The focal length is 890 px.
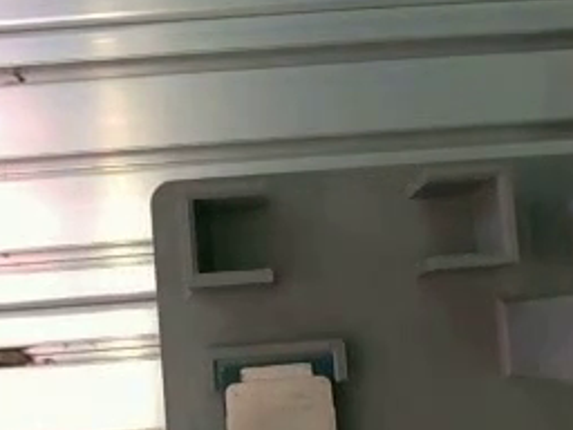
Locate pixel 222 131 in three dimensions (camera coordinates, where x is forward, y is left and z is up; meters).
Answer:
(0.383, 0.027, 0.035)

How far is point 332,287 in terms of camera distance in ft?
1.214

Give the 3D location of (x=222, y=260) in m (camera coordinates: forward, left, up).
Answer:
(0.370, 0.027, -0.019)

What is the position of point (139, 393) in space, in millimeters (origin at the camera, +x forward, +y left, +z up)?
(367, 62, -75)

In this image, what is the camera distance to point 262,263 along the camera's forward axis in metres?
0.370

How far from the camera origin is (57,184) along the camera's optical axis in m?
0.377

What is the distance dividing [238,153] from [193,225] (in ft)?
0.193

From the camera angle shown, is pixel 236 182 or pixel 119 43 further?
pixel 119 43

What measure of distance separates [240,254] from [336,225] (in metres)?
0.042

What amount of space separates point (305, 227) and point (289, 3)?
9.9 cm

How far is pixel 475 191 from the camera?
0.365 m

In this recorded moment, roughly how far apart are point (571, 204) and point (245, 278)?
147 millimetres

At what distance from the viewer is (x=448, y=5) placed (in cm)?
39.5

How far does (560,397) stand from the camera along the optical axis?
0.370 meters

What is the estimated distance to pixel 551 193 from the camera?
1.245ft

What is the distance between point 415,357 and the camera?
36.9 cm

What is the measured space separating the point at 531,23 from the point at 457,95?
46 millimetres

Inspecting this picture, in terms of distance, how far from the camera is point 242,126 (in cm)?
38.4

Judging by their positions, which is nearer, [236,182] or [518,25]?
[236,182]

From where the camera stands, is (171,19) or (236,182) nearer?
(236,182)

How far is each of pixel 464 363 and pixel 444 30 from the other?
144 mm
